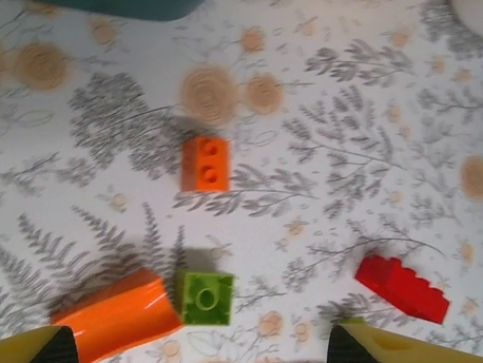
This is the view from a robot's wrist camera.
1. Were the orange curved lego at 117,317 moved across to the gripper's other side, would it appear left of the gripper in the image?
no
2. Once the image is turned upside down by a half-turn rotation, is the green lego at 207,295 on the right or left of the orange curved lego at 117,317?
left
